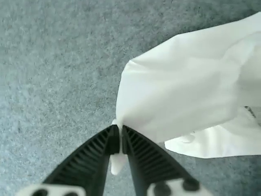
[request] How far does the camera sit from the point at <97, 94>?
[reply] 27.5 centimeters, roughly.
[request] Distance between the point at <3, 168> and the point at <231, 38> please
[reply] 40.9 centimeters or so.
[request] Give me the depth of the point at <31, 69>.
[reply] The point at <31, 69> sits about 31.2 centimeters away.
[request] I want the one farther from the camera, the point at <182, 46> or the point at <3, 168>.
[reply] The point at <3, 168> lies farther out.
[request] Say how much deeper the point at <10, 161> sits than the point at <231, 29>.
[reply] It's 12.3 centimeters deeper.
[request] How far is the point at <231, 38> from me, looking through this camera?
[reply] I'd say 19.8 centimeters.
